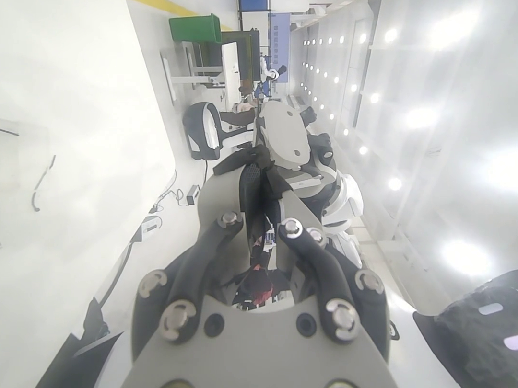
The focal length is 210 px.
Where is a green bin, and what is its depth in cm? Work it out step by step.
Pixel: (195, 29)
Endpoints: (171, 32), (220, 28)
Size in the image = √((220 - 171)² + (32 - 28)²) = 49 px
Physical size ≈ 50.0 cm
Depth = focal length · physical size / size in the image = 210 · 50.0 / 49 = 214.3 cm
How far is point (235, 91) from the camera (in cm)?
225.8
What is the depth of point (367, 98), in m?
5.863
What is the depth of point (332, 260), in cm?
7.9
